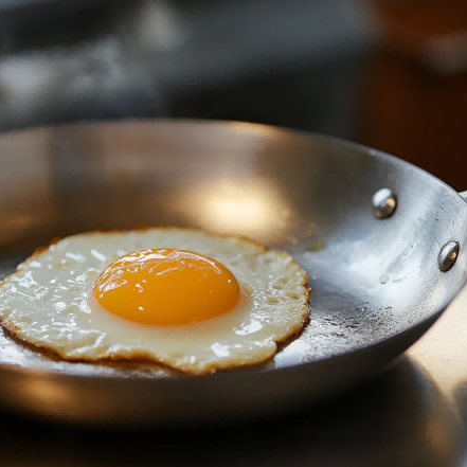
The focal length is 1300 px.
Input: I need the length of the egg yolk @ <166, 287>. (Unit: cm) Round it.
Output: 5 centimeters
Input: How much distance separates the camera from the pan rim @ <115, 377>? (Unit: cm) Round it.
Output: 34 centimeters
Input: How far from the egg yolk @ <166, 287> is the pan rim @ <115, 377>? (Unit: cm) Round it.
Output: 10 centimeters
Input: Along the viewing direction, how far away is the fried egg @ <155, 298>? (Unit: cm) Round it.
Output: 43 centimeters
